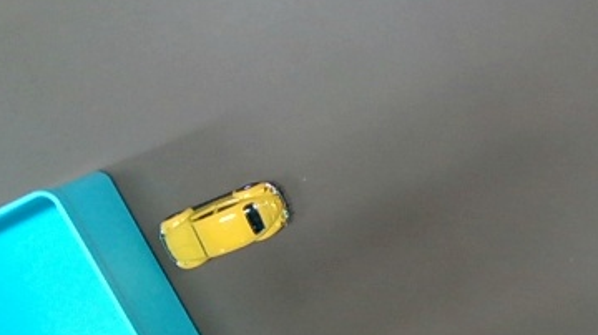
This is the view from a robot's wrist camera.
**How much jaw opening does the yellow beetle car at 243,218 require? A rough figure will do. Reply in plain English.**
A grasp on the yellow beetle car at 243,218 requires a jaw opening of about 5 cm.

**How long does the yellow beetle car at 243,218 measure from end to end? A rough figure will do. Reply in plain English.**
The physical length of the yellow beetle car at 243,218 comes to roughly 11 cm.

